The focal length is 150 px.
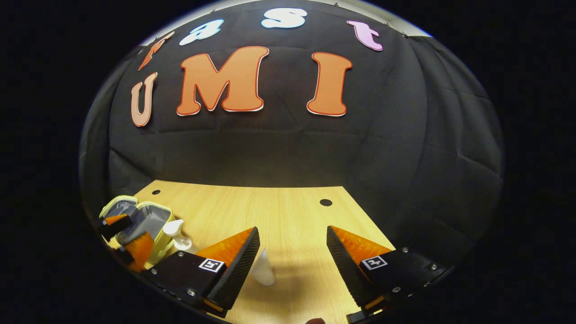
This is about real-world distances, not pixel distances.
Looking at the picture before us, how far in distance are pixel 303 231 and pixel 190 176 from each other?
57.8cm

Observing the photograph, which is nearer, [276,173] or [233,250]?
[233,250]

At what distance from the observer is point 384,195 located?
24.21 inches

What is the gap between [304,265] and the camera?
291mm

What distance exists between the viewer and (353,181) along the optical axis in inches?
28.19

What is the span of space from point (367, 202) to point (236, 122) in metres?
0.784

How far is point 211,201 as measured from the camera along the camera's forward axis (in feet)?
1.734

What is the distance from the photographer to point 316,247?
14.00 inches

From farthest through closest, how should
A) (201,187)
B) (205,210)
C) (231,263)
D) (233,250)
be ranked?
1. (201,187)
2. (205,210)
3. (233,250)
4. (231,263)

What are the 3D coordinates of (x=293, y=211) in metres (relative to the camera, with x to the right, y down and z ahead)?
(0.017, 0.195, 0.526)

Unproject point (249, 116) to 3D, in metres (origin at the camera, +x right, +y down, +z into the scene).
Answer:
(-0.142, -0.203, 0.478)

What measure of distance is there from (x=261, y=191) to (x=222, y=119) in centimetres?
39.4

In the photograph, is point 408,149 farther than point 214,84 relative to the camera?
Yes

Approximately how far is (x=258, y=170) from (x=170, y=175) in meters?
0.484

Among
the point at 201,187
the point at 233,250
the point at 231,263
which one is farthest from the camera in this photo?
the point at 201,187

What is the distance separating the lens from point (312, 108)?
1.612 ft

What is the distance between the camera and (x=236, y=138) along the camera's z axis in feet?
1.703

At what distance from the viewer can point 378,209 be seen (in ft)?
2.132

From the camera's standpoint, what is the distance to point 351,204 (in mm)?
577

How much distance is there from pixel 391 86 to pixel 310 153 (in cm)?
56.5

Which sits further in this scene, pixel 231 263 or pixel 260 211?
pixel 260 211

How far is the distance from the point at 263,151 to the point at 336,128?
0.313 metres

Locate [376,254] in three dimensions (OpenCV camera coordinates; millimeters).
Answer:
(67, 76, 75)
